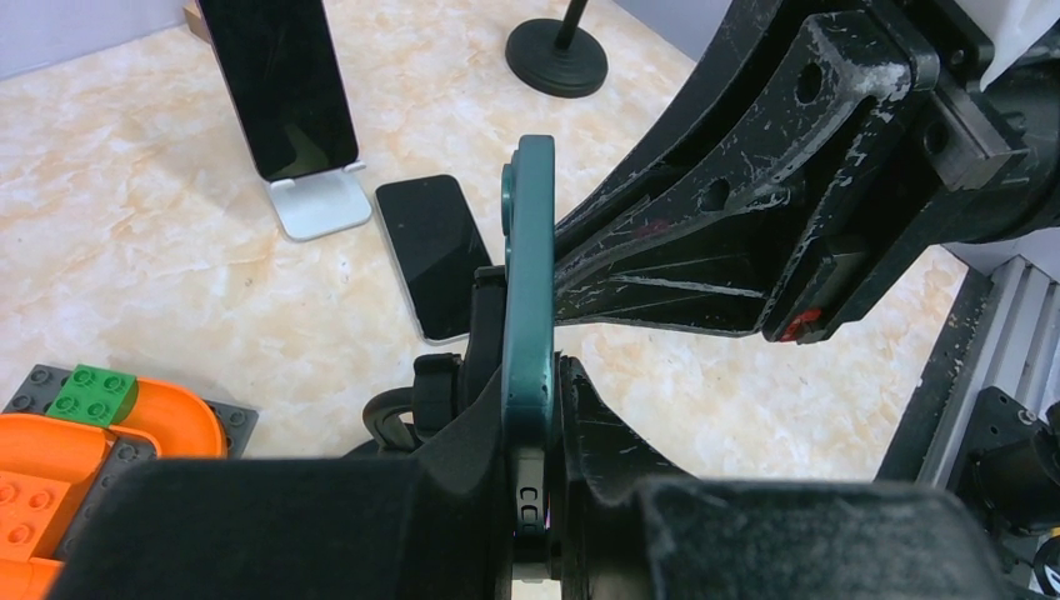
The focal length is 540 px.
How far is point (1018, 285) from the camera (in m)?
0.584
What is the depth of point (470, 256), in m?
0.430
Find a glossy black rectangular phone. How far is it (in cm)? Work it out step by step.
Location: (270, 34)
Endpoints: (230, 94), (338, 67)
Size in pixels = √((338 - 230)² + (94 - 67)²) = 111 px
Real size ≈ 7.0 cm
Depth = focal length × real size / size in pixels = 540 × 7.0 / 111 = 34.1 cm
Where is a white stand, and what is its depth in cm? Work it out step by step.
Location: (321, 205)
Endpoints: (276, 214), (364, 194)
Size in pixels = √((364 - 276)² + (214 - 194)²) = 90 px
Real size ≈ 6.7 cm
Depth = focal length × real size / size in pixels = 540 × 6.7 / 90 = 40.2 cm
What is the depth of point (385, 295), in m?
0.404
